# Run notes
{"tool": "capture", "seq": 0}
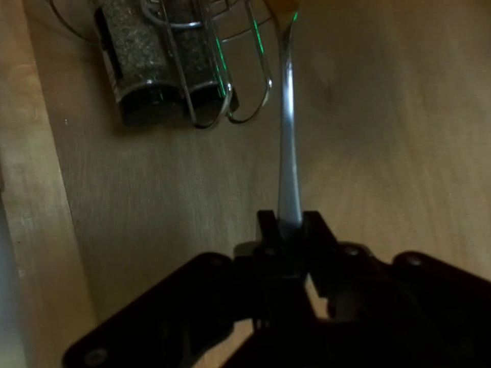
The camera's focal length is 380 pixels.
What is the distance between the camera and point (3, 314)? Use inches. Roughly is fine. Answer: 10 in
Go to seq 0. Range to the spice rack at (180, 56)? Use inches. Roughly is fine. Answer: 11 in
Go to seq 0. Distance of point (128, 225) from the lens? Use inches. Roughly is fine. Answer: 12 in
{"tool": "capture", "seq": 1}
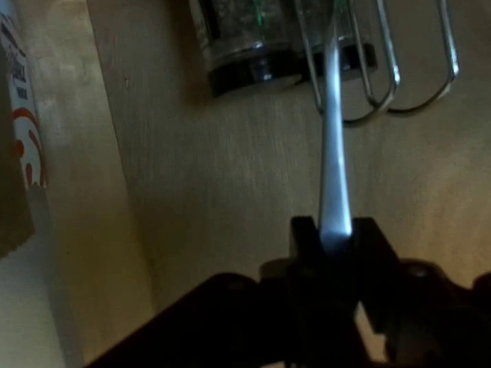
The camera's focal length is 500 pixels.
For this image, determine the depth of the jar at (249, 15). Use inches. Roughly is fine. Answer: 9 in
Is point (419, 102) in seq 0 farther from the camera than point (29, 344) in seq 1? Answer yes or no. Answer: yes
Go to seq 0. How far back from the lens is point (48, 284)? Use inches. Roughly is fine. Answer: 10 in
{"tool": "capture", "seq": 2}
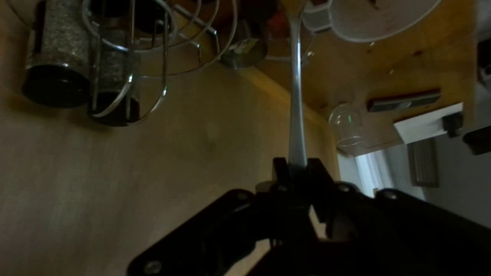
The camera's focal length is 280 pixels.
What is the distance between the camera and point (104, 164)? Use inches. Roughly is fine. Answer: 12 in
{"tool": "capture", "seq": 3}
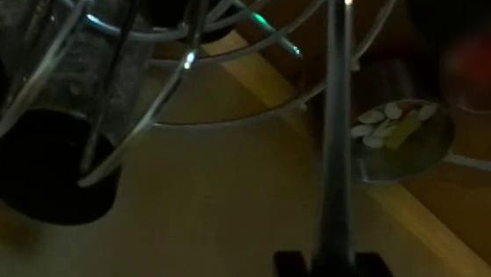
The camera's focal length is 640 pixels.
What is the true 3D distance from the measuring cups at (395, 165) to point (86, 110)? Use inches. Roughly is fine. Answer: 12 in
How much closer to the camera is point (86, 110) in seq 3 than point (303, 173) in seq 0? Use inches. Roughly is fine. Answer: 7 in
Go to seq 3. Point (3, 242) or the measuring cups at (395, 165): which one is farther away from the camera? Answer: the measuring cups at (395, 165)
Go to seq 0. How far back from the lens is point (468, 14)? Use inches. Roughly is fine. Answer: 23 in
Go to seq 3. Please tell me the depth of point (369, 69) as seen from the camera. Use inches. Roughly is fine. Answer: 18 in
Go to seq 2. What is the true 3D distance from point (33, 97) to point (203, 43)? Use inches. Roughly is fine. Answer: 12 in
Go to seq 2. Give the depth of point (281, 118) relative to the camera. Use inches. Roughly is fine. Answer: 25 in
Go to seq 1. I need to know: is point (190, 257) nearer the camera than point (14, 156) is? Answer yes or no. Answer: no
